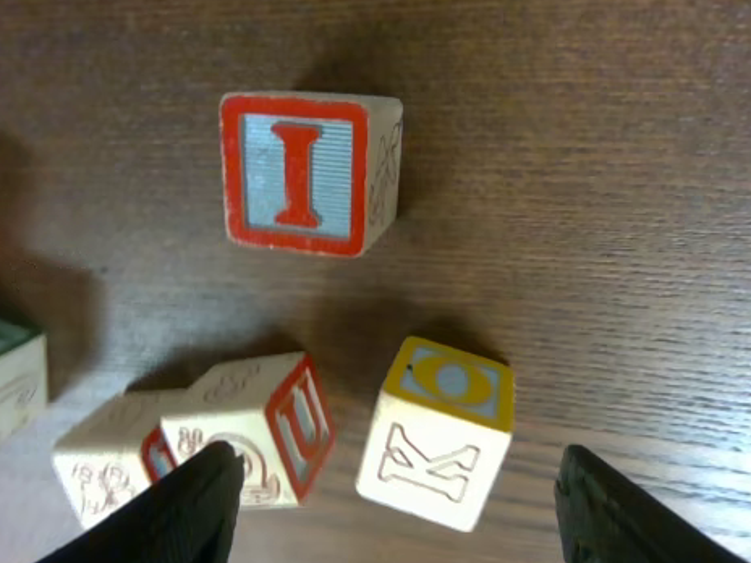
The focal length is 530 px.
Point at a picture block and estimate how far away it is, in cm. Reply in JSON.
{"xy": [311, 143], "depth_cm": 9.9}
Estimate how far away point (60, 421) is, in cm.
18.3
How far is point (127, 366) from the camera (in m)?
0.168
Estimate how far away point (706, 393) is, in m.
0.129
